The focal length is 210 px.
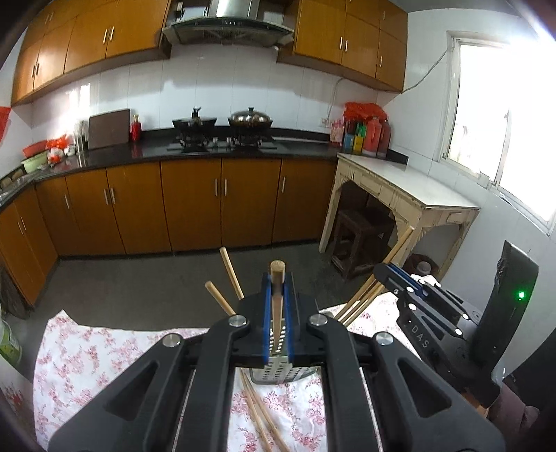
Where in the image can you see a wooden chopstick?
[276,306]

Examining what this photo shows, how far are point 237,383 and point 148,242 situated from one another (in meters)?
1.312

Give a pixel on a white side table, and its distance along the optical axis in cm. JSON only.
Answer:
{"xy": [410, 188], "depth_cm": 88.5}

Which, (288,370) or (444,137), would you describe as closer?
(288,370)

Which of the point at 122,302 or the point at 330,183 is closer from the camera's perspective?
the point at 122,302

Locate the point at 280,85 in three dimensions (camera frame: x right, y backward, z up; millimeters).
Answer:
(25, -1500, 1184)

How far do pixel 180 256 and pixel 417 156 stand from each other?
2.076 meters

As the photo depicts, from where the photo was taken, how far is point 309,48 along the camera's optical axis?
1.078 m

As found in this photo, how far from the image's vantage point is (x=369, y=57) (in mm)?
1193

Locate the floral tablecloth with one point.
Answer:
[87,351]

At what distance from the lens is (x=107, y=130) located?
3.830ft

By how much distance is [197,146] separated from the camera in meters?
1.225

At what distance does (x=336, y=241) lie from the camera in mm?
1464

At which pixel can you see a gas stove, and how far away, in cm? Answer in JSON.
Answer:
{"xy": [222, 139], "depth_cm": 135.3}

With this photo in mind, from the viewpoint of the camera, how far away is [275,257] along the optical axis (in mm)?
1565

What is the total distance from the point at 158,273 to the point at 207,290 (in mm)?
380

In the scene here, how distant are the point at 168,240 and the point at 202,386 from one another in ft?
4.917

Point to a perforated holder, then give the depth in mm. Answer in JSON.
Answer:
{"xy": [280, 374], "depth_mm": 284}

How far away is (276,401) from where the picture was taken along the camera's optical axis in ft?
0.925

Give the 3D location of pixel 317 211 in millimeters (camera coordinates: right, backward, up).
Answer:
(306, -1607, 115)

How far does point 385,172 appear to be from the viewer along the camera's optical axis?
1055mm

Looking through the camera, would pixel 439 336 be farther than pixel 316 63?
No
